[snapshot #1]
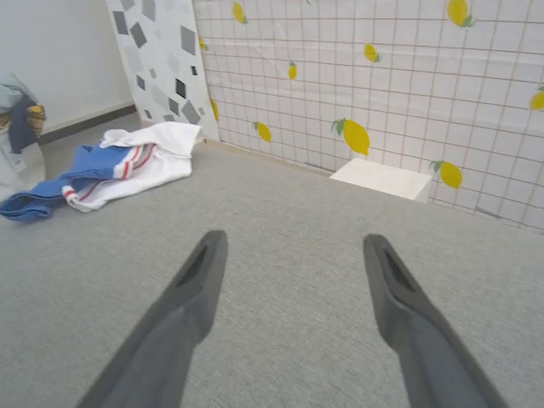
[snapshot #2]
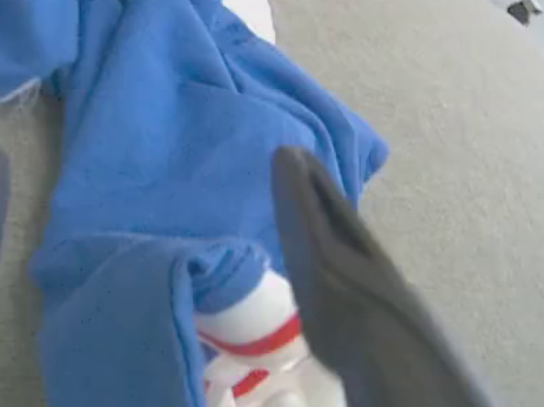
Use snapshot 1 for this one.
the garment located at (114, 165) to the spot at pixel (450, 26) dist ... 677 millimeters
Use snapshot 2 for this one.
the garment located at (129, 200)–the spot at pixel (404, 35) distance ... 324 millimeters
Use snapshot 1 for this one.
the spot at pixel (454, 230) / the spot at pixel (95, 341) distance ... 317 millimeters
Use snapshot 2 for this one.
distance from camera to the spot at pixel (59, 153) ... 224 millimeters
